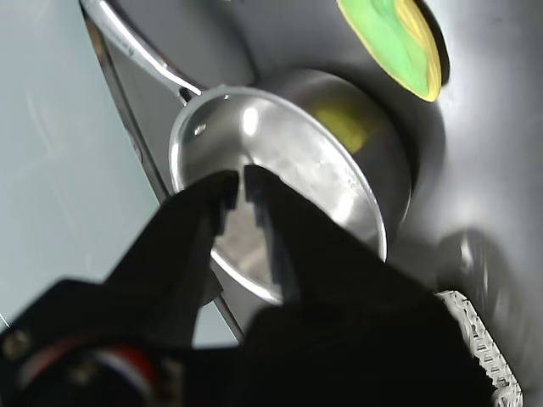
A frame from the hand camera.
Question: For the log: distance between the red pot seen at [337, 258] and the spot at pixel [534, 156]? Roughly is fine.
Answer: no red pot in this image

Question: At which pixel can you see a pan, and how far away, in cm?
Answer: [280, 152], 38 cm

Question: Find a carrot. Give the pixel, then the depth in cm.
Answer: not in the image

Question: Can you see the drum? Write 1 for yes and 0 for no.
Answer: 0

